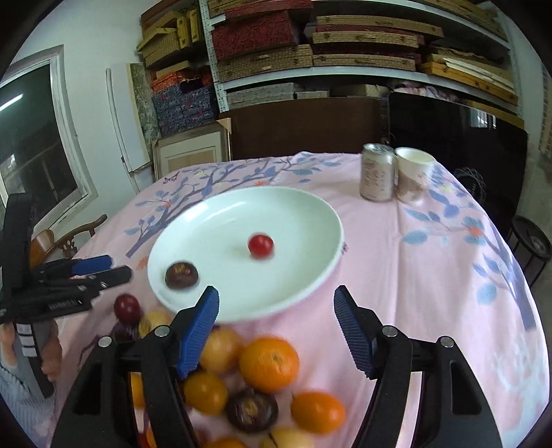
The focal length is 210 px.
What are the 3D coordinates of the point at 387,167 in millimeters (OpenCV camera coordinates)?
(178, -109, 298)

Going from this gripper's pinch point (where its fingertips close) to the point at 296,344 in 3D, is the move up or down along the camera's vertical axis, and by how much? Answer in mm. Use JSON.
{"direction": "down", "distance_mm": 63}

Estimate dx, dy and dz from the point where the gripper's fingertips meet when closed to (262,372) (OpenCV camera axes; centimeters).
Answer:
(-1.1, 6.1, -0.1)

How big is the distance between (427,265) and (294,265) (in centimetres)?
16.6

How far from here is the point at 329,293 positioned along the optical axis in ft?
0.707

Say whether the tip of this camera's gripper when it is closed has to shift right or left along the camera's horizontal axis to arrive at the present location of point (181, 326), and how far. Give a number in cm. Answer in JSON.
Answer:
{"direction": "left", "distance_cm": 4.2}

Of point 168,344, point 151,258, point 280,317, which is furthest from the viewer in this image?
point 151,258

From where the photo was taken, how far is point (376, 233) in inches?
10.81

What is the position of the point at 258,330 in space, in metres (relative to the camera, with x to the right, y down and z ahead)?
(-0.018, 0.093, 0.193)

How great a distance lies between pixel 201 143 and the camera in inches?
45.58

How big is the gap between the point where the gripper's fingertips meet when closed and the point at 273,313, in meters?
0.049

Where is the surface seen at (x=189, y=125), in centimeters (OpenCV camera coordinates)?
(-60.6, -76.6, 124.8)

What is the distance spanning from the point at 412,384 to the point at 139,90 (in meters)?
1.856

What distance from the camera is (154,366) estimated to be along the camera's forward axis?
0.171 feet

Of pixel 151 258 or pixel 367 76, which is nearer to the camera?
pixel 151 258

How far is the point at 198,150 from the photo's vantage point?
1176 millimetres

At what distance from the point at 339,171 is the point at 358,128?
668 mm

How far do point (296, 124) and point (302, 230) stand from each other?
0.914m

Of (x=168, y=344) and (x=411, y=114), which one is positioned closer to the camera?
(x=168, y=344)

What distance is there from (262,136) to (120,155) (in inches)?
38.39

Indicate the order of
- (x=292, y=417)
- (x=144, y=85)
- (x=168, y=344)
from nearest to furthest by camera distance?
(x=168, y=344), (x=292, y=417), (x=144, y=85)

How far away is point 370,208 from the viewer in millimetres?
328

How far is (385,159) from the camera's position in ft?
0.964

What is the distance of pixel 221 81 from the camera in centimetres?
95.9

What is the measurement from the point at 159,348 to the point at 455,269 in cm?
28.4

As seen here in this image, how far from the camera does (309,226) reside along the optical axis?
0.295m

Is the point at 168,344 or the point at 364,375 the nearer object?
the point at 168,344
